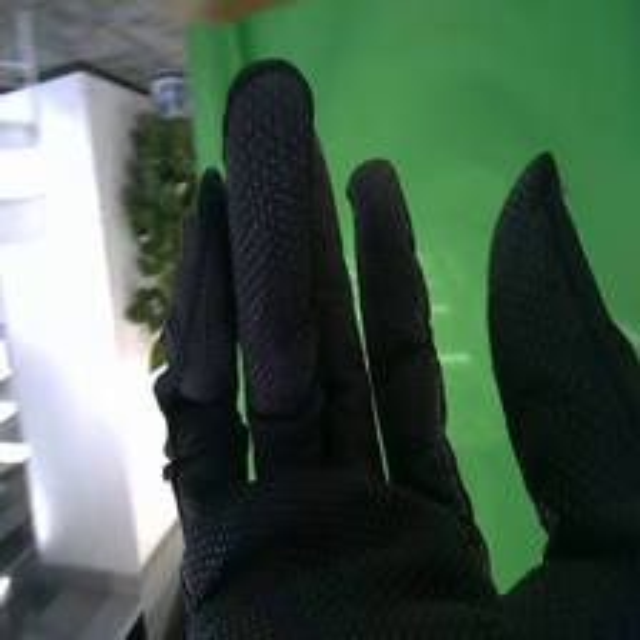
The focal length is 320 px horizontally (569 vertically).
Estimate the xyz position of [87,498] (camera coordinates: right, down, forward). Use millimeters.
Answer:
(-2095, 902, 2841)

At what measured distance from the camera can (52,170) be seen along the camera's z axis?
2541mm

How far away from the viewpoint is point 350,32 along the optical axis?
1098 mm

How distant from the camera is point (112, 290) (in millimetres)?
2607

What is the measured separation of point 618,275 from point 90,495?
3.630 metres

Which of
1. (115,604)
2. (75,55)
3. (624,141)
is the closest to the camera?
(624,141)

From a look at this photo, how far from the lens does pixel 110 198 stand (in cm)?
259.4

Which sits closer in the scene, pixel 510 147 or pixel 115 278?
pixel 510 147

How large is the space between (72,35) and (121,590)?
2.567 metres

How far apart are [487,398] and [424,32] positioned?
73.1 cm

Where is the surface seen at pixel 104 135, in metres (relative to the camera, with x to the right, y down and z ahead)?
(-1.749, -0.820, 2.559)

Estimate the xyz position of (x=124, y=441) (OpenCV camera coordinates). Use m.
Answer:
(-1.682, 0.587, 2.712)

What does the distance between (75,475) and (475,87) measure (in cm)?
344.6

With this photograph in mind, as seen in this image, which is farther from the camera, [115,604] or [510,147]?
[115,604]

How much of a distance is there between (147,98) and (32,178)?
3.061 feet

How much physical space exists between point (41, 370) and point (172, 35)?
6.581 ft

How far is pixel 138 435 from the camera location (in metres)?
2.824

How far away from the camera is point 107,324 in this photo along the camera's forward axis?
261.7 centimetres

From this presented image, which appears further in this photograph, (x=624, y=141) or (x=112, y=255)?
(x=112, y=255)

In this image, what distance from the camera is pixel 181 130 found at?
2680mm

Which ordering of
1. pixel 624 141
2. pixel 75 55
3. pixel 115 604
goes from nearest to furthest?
pixel 624 141 < pixel 75 55 < pixel 115 604

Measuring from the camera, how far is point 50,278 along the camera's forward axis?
2.648 meters

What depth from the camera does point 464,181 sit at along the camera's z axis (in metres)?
1.064
